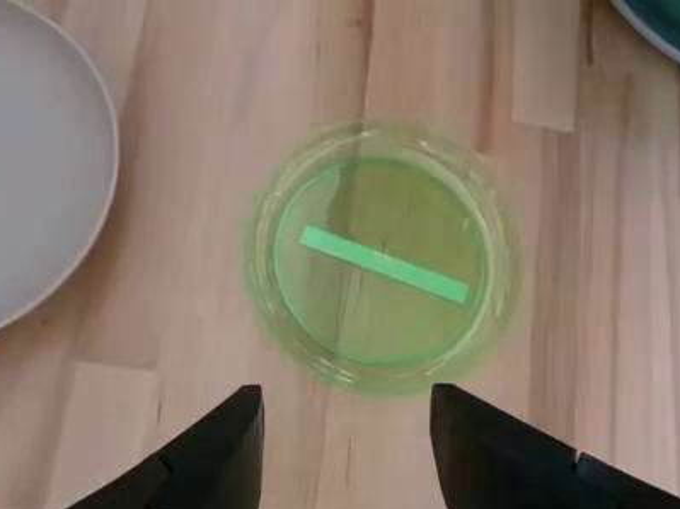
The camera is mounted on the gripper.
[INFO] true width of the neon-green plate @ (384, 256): 0.153 metres
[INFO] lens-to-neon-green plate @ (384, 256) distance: 0.310 metres
